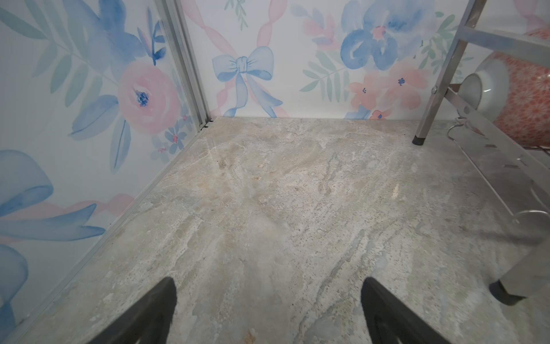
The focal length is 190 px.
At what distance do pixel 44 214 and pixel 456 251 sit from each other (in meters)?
0.46

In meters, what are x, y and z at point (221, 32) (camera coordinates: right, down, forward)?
(-0.102, -0.278, 0.399)

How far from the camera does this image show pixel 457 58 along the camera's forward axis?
24.7cm

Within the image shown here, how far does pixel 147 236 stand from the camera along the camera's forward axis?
23.3 centimetres

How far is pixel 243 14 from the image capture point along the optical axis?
1.229ft

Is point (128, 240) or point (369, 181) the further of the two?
point (369, 181)

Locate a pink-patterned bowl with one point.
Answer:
[523,98]

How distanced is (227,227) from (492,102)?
0.32 meters

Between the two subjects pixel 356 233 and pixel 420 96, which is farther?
pixel 420 96

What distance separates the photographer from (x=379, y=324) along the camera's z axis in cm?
8.0

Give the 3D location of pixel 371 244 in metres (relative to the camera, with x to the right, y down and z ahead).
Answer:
(0.107, 0.067, 0.204)

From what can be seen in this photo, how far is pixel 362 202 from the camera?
246mm

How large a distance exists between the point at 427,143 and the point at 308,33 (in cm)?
28.6

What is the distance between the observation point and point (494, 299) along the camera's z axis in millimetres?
160

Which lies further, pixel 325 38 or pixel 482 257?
pixel 325 38

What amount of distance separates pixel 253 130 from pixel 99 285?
317mm

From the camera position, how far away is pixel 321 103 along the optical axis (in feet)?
1.45

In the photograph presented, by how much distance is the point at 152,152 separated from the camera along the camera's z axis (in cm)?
38.2
